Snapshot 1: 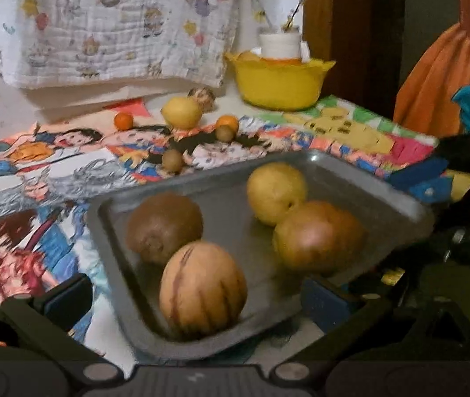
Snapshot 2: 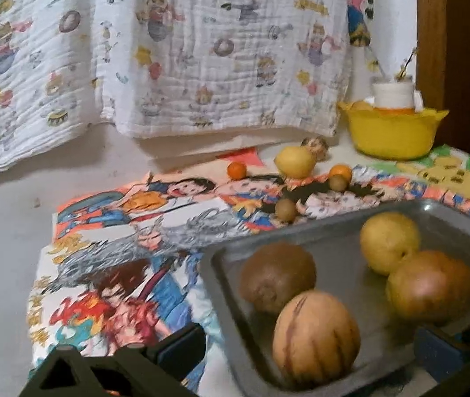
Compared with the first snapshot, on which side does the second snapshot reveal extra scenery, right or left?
Left.

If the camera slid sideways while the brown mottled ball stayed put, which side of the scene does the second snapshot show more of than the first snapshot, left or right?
Left.

